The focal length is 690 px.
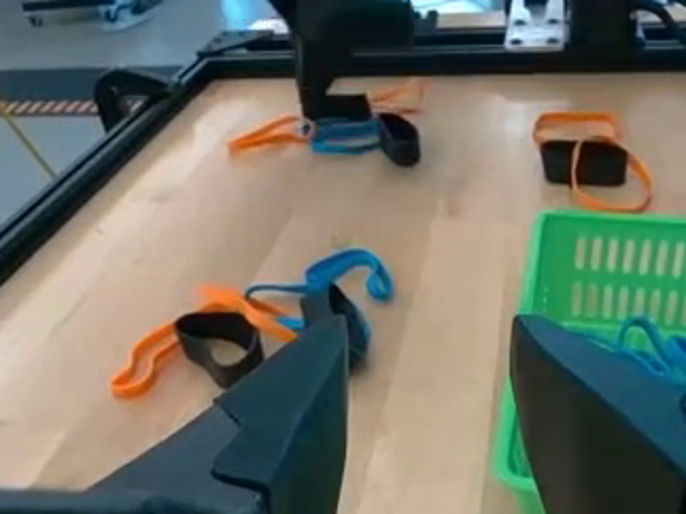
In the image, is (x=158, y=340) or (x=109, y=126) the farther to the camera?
(x=109, y=126)

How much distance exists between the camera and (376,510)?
266 mm

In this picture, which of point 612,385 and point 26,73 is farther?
point 26,73

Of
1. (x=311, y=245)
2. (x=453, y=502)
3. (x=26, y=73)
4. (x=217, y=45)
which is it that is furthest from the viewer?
(x=26, y=73)

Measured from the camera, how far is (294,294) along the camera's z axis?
0.377 m

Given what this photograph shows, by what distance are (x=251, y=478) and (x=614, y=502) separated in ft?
0.128

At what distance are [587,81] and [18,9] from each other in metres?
4.629

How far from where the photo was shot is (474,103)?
55.3 cm

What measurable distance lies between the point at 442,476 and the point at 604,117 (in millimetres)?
329

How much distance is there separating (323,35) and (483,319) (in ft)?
0.569

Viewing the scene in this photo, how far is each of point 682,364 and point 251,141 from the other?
14.48 inches

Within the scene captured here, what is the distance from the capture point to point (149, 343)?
1.159 ft

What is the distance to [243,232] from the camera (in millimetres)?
440

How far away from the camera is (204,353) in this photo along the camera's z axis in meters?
0.330

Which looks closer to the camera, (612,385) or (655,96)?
(612,385)

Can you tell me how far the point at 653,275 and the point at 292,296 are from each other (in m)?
0.182

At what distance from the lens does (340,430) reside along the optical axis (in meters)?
0.093

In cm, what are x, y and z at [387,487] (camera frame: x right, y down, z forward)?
(1.8, 9.1, 27.4)

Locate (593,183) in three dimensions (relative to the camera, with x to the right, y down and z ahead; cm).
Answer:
(15.9, -4.7, 43.0)

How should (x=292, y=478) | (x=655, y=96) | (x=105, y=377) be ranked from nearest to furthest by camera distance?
1. (x=292, y=478)
2. (x=105, y=377)
3. (x=655, y=96)

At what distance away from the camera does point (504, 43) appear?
0.629 m

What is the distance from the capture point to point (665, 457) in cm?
6.3

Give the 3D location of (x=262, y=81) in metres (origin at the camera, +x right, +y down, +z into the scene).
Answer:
(-0.076, -0.166, 0.652)
